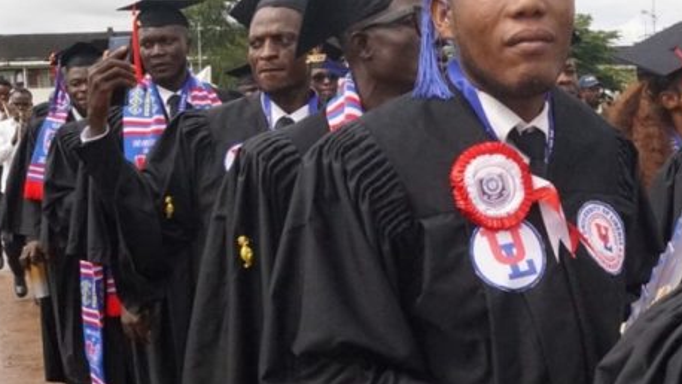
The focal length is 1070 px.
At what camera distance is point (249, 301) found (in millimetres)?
2729

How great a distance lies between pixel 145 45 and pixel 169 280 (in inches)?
57.1

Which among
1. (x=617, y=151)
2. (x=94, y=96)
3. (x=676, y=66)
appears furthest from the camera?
(x=676, y=66)

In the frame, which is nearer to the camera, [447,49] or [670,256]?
[670,256]

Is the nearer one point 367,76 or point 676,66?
point 367,76

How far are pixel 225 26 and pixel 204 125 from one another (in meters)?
53.8

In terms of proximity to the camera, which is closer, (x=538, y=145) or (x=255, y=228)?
(x=538, y=145)

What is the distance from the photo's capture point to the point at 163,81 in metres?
5.33

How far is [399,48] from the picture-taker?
133 inches

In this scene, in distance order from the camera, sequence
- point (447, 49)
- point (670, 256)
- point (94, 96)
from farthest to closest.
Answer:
point (94, 96) > point (447, 49) > point (670, 256)

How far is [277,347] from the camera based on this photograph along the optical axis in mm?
2302

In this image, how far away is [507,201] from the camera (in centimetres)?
218

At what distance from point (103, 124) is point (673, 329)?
3.17 meters

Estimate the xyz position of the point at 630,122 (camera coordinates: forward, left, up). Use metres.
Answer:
(5.43, -1.49, 0.36)

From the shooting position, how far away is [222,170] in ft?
14.2

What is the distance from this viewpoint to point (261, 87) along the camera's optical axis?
442 cm

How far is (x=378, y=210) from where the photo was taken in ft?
7.29

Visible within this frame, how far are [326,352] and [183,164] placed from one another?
7.75 ft

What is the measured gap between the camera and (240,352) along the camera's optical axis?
2648 millimetres

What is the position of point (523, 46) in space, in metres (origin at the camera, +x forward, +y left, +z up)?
(2.26, -0.39, 0.31)

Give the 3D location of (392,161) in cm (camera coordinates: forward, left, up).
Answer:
(228, -11, 7)

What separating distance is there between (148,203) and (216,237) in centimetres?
116

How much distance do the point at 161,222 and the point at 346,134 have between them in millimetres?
2108
